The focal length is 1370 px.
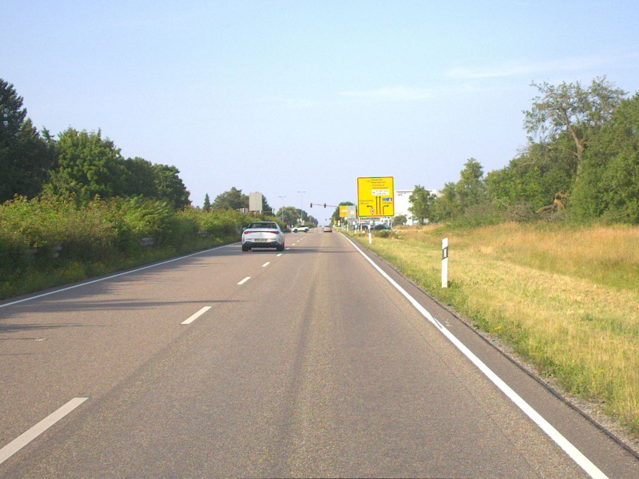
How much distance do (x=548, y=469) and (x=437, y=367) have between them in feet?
19.3

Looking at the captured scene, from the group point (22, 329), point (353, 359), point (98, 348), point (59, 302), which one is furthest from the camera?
point (59, 302)

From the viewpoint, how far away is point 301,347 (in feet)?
53.5

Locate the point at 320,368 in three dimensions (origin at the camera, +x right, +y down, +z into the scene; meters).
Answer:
(0.01, 1.33, 14.13)

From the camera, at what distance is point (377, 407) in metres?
11.1

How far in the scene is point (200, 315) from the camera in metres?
21.4

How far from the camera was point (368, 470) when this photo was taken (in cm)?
834

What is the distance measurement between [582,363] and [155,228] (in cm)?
3664

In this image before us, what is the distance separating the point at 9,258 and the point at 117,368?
14.8 meters

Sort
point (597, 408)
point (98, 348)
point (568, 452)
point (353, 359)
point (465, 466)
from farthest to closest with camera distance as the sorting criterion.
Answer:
point (98, 348)
point (353, 359)
point (597, 408)
point (568, 452)
point (465, 466)

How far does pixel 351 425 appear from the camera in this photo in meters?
10.3

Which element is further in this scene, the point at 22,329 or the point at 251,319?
the point at 251,319

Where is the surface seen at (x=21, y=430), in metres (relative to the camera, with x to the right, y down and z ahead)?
(-2.14, 1.37, 9.86)

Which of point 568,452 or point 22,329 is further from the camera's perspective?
point 22,329

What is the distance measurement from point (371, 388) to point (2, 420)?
3464mm

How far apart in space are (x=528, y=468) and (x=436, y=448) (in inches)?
34.9

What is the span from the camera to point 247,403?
37.5 ft

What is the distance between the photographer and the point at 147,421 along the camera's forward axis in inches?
410

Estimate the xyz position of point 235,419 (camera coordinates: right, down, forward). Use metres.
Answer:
(-0.65, 1.38, 10.54)

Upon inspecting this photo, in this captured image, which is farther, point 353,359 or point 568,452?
point 353,359

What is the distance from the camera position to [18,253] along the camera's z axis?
94.3ft

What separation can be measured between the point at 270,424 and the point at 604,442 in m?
2.45

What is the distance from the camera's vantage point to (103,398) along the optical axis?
11619mm
